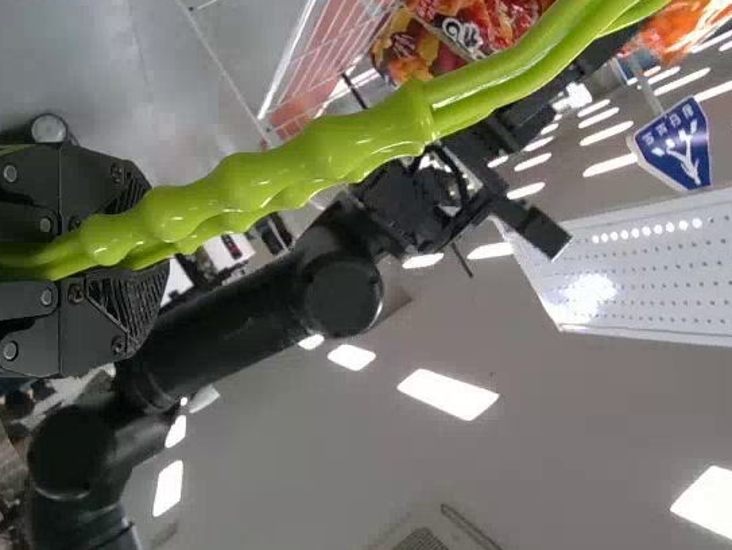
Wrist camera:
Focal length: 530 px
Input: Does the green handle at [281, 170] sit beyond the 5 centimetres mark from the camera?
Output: Yes.
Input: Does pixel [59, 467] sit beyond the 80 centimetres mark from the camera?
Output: No.
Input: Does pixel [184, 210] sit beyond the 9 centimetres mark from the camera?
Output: Yes.
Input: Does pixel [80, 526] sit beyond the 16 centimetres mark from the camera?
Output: Yes.
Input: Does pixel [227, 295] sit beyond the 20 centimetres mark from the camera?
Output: Yes.
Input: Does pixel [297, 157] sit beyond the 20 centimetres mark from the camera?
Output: No.
